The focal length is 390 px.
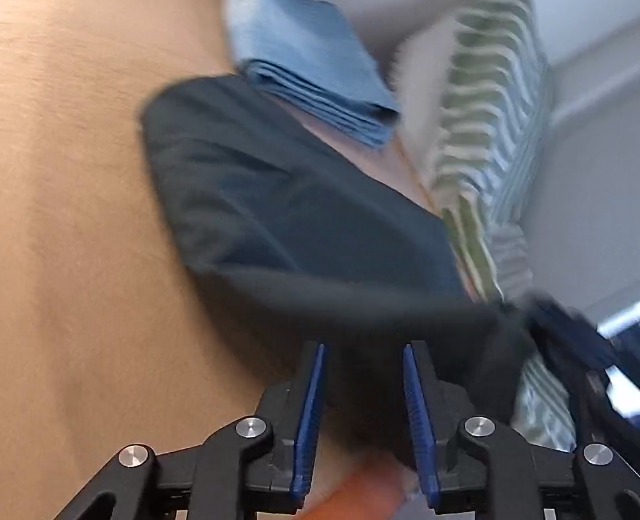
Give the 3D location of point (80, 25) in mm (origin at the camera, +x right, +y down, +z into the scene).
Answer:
(-154, -141, 178)

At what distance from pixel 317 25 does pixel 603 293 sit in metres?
1.288

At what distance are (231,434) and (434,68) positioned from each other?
688mm

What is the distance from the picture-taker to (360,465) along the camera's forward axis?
0.192 meters

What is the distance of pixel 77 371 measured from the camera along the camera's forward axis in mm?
116

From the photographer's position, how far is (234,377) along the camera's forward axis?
0.563 feet

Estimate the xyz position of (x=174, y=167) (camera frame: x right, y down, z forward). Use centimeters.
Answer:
(-7.0, -4.3, 17.5)

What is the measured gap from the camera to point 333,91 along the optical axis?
0.352 meters

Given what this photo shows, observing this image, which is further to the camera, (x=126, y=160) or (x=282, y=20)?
(x=282, y=20)

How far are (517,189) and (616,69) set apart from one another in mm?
527

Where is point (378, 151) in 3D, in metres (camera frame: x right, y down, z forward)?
(0.074, -0.140, 0.487)

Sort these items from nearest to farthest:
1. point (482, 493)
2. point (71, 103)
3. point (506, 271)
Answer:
point (482, 493) → point (71, 103) → point (506, 271)

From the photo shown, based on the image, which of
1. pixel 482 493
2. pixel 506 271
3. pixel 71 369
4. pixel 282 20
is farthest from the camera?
pixel 506 271

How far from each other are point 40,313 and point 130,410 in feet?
0.157

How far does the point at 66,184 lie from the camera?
0.144m

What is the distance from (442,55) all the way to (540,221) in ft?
2.568

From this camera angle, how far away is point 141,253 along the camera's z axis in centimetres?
16.2

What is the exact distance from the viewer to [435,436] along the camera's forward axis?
7.1 centimetres

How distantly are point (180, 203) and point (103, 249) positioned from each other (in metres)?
0.042

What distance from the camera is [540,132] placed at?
2.924 feet

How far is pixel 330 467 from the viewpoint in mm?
178

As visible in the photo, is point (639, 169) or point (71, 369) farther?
point (639, 169)
